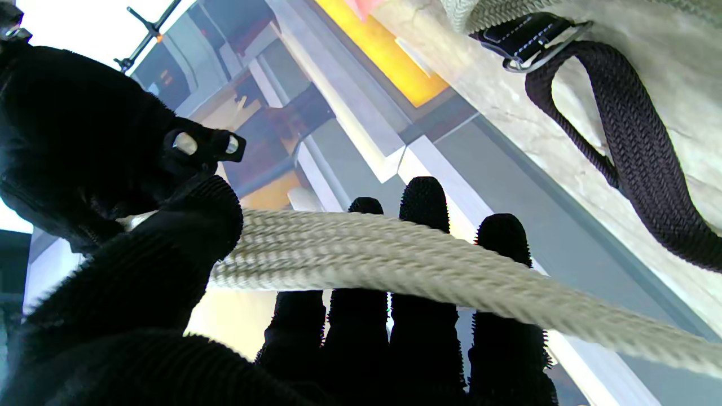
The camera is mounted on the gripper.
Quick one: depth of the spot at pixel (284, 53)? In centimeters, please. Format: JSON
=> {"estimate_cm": 68.8}
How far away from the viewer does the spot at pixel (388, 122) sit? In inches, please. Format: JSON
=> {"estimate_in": 20.6}
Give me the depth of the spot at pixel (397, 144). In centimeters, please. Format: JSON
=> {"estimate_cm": 50.2}
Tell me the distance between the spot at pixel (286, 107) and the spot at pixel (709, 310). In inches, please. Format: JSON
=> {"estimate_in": 25.9}
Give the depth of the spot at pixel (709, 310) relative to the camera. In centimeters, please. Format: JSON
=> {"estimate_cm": 27.9}
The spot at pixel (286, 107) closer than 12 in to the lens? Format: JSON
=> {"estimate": false}
